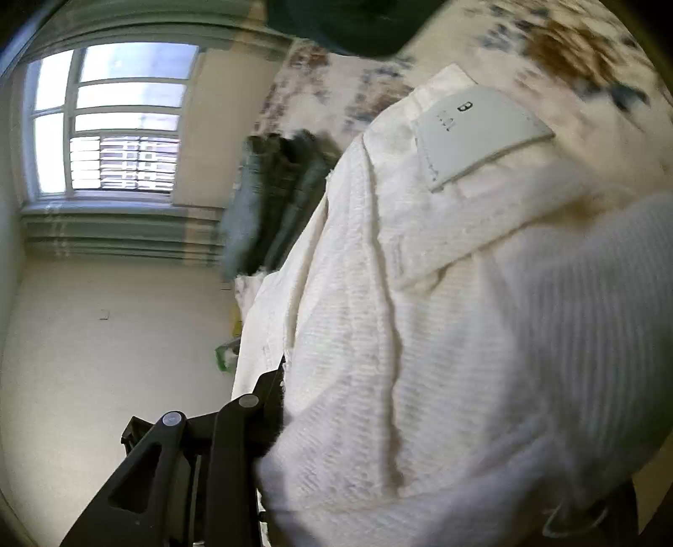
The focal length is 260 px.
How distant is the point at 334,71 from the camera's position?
510mm

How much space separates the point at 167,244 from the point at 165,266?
1.006 feet

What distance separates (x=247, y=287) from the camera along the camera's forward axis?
100.2cm

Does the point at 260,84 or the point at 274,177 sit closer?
the point at 274,177

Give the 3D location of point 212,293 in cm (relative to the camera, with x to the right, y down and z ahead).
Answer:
(-114.5, 8.6, 221.1)

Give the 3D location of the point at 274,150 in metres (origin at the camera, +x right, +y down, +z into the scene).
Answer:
(-0.122, -0.270, 0.460)

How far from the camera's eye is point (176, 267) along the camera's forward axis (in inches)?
84.98

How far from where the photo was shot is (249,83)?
4.045ft

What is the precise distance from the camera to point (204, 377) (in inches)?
67.88

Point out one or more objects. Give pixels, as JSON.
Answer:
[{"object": "white pants", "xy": [420, 316]}, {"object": "window", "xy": [113, 122]}]

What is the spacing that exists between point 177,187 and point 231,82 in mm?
924

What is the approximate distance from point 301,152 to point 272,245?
0.837ft

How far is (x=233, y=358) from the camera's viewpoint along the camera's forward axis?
1.643m

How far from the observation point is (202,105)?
1238 millimetres

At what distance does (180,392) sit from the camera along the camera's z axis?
5.090ft

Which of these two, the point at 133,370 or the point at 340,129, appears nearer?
the point at 340,129

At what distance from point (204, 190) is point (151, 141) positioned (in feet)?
2.223

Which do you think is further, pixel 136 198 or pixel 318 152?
pixel 136 198
